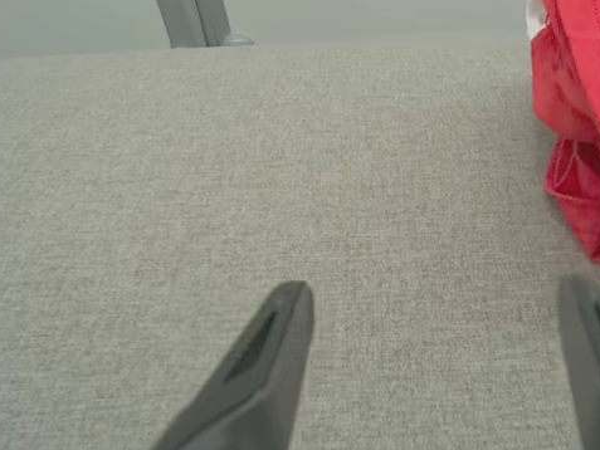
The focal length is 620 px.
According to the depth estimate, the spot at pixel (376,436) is 16.8 centimeters from the camera.
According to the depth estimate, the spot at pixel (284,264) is 22.6 centimeters from the camera.
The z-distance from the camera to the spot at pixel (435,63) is 32.6 centimeters.
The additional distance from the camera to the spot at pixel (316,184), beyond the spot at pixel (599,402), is 18.2 centimeters.
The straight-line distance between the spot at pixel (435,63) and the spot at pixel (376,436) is 22.0 centimeters.
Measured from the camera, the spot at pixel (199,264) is 23.4 centimeters away.
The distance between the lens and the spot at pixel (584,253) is 20.6 centimeters.
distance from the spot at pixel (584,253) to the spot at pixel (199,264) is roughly 13.8 centimeters
